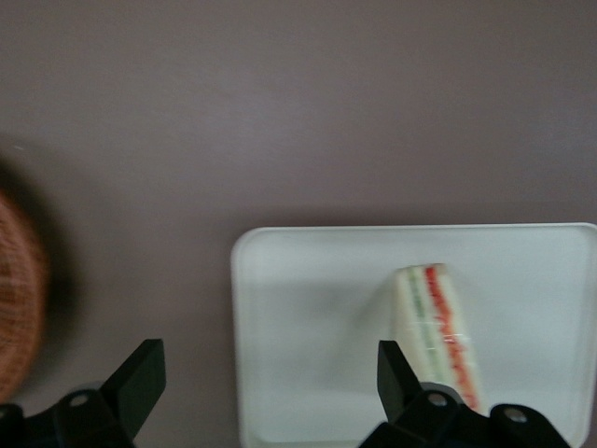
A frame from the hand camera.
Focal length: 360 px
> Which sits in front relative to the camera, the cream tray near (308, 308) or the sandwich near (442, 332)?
The sandwich
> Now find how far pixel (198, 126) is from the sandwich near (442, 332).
Approximately 28.4 cm
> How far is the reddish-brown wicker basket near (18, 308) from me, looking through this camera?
Approximately 35.2 cm
